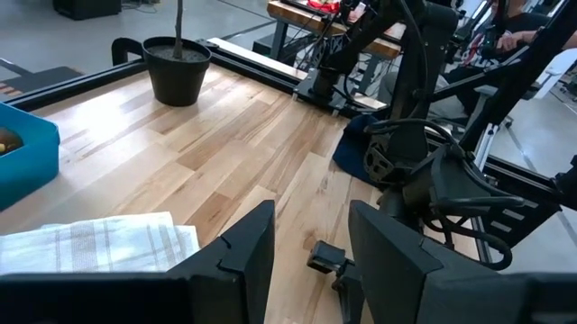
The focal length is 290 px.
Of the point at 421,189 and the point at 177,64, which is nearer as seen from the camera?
the point at 421,189

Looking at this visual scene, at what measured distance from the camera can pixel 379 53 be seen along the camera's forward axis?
1.640 m

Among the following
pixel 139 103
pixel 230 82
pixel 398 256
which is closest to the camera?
pixel 398 256

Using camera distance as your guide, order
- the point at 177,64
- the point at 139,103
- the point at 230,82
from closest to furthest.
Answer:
1. the point at 177,64
2. the point at 139,103
3. the point at 230,82

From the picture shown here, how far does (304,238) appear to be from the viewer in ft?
1.304

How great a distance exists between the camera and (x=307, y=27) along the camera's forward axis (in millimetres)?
1681

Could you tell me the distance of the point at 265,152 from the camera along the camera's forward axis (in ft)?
1.727

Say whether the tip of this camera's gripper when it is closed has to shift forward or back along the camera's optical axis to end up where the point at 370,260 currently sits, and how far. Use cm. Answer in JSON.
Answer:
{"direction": "back", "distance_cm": 2.3}

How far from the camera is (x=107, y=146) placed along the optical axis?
43.6 cm

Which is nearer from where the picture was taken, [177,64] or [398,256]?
[398,256]

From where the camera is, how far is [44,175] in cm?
35.1

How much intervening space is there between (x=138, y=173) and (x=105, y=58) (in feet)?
8.990

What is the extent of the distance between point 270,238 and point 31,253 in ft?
0.948

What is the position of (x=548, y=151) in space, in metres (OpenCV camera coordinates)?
(2.884, -0.145, 3.225)

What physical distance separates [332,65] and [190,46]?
0.308m

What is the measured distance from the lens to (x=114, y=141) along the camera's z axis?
1.470 feet

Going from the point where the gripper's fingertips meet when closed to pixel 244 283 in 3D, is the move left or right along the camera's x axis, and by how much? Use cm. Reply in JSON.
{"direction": "left", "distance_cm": 2.0}

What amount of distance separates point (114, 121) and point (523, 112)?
16.871 feet

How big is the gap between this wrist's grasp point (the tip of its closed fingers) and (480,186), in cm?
25.8

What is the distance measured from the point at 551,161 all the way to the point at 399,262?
13.225ft

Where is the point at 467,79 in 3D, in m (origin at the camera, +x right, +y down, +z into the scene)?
(0.368, -0.177, 0.601)

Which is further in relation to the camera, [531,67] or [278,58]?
[278,58]

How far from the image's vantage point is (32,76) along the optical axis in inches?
81.17

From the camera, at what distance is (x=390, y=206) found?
35.3cm

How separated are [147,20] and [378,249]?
432.7cm

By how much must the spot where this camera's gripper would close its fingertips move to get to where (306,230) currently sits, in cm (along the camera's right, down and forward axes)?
(1.2, 7.3, 29.9)

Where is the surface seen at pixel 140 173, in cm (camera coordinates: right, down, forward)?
(-21.2, 1.2, 41.2)
